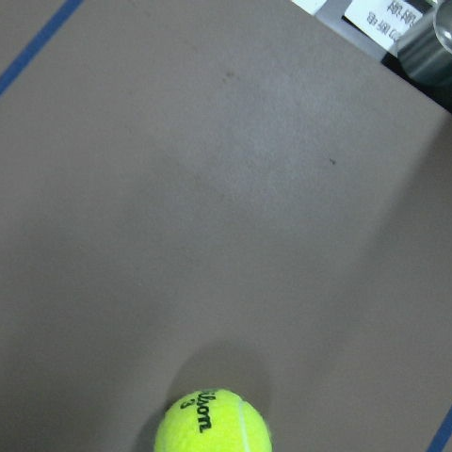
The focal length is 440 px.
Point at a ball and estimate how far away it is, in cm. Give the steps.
Pixel: (211, 419)
Edges: (162, 420), (263, 420)
Apparent size = 263 - 162 = 101 px
Physical size: about 5.9 cm
Depth = focal length * physical size / apparent size = 440 * 5.9 / 101 = 25.7 cm
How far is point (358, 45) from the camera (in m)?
0.370
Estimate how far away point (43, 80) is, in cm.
31.4
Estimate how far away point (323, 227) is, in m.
0.318
